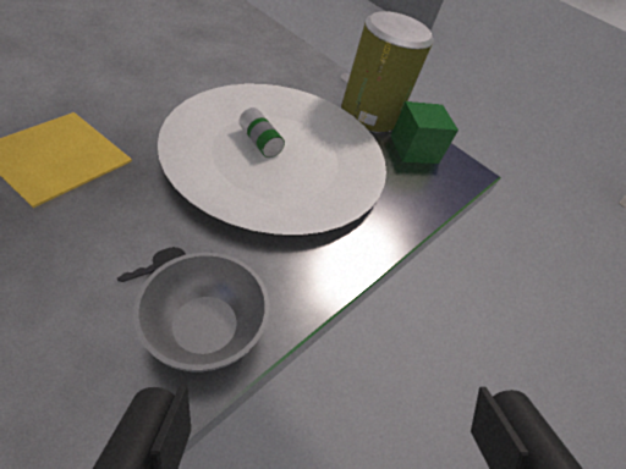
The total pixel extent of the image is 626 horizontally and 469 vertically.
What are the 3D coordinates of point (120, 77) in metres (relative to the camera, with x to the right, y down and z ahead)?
(-0.216, -0.176, 0.432)

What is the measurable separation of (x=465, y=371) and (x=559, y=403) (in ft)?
0.882

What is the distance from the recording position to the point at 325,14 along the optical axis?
2.395m

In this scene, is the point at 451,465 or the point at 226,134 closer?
the point at 226,134

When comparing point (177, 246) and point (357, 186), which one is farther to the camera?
point (357, 186)

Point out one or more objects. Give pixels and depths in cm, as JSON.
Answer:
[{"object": "cube", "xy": [423, 132], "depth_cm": 40.8}, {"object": "tile", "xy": [56, 158], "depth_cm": 33.7}, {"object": "battery", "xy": [262, 132], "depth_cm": 37.6}, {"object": "bowl", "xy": [201, 312], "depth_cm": 27.3}, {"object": "can", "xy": [385, 69], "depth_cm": 39.7}, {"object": "plate", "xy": [284, 185], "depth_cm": 37.0}]

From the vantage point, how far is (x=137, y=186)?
0.339 metres

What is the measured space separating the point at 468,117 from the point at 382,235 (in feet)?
5.995

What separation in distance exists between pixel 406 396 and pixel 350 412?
0.157 meters

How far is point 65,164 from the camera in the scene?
335mm

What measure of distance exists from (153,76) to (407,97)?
0.961ft

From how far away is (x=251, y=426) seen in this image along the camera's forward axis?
86.5 centimetres

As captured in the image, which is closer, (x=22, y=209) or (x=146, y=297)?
(x=146, y=297)

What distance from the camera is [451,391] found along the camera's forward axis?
101.1cm

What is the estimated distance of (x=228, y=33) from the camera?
0.545 meters

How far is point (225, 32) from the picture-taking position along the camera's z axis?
21.49 inches

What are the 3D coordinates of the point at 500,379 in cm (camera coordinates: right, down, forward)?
(51.7, 39.9, 106.1)

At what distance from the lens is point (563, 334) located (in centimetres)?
120.1
